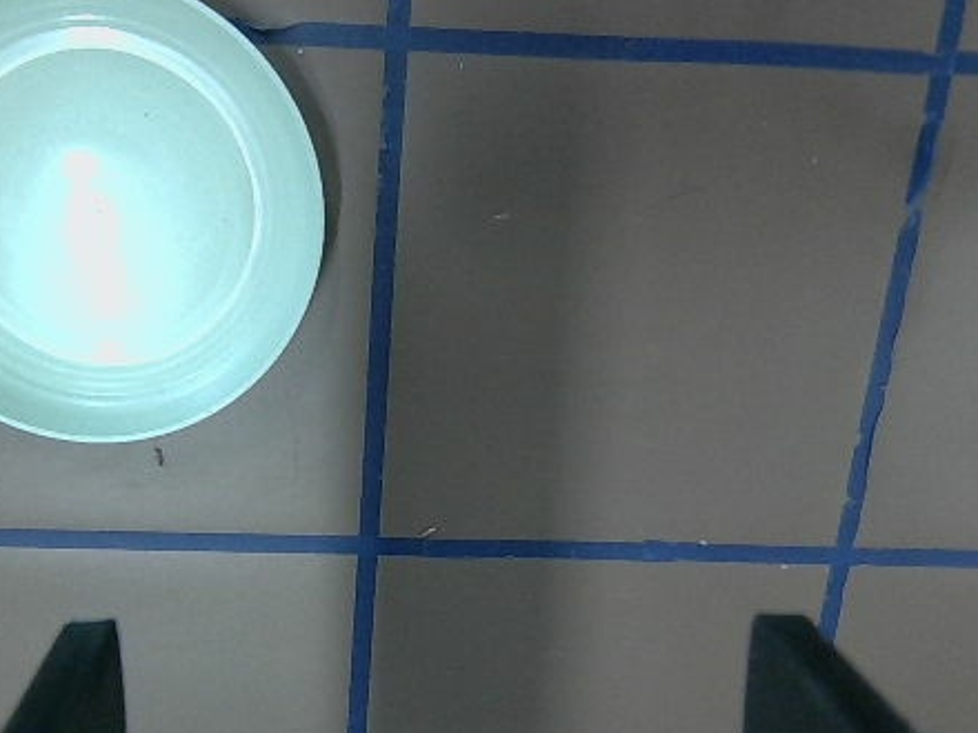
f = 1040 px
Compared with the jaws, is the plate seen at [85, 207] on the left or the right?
left
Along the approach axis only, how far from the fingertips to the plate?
304 millimeters
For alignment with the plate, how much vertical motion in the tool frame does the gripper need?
55 millimeters up
